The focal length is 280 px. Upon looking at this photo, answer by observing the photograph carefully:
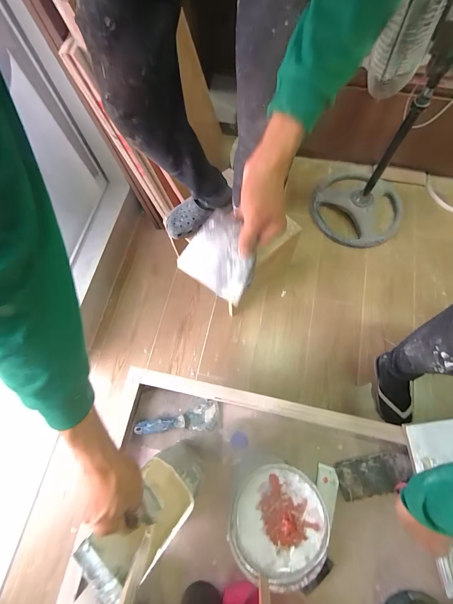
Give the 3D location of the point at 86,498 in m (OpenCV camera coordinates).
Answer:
(-0.475, 0.667, 0.948)

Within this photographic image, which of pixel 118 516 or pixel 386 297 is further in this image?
pixel 386 297

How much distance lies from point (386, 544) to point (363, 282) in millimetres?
859

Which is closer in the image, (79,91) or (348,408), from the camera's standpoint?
(79,91)

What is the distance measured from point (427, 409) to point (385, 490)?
49.6 centimetres

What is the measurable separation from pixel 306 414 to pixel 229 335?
51.4cm

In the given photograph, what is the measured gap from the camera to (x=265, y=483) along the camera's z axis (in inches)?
18.78

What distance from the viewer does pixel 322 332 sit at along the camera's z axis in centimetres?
110.8

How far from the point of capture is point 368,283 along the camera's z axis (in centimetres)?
117.2

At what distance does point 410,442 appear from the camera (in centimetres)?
61.7

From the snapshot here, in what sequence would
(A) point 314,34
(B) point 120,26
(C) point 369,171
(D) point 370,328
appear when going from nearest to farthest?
(A) point 314,34, (B) point 120,26, (D) point 370,328, (C) point 369,171

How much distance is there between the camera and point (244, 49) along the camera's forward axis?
0.390 metres

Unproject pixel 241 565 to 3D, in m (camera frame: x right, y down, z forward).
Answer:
(0.023, 0.419, 0.445)

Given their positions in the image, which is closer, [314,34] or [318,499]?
[314,34]

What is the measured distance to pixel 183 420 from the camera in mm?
683

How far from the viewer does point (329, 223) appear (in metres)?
1.253

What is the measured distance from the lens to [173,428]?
0.688 metres

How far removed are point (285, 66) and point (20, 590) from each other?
142.8 centimetres

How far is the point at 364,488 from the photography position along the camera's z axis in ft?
2.065

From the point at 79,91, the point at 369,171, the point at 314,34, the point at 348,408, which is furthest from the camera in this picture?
the point at 369,171

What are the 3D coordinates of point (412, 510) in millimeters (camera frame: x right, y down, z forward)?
(281, 317, 424)

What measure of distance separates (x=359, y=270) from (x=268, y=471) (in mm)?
966

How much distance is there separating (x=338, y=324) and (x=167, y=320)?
2.280 feet
